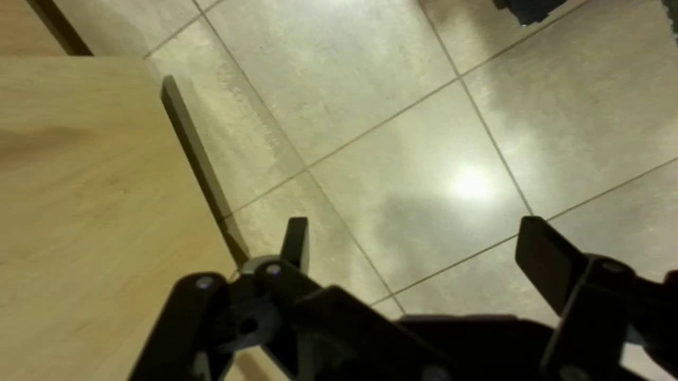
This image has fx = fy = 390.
Operator: From the camera's viewpoint, is the spot at column 30, row 199 closer in than the tiled floor at column 370, row 137?
Robot: Yes
Operator: does the spot at column 255, row 244 sit closer to the lens than the spot at column 46, row 253 does
Robot: No
Operator: what depth is the spot at column 242, row 39 at
Robot: Somewhere near 29.0 in.
Operator: If I'm looking through this camera, how far away is the spot at column 620, row 366?
Robot: Approximately 2.9 in.
Operator: Can you tell how far the spot at column 417, row 186 is from the camera?
Robot: About 31.6 in.
Operator: What's the length of the vector from the tiled floor at column 370, row 137 to the spot at column 30, row 199?
Robot: Around 21.4 in, point to point.
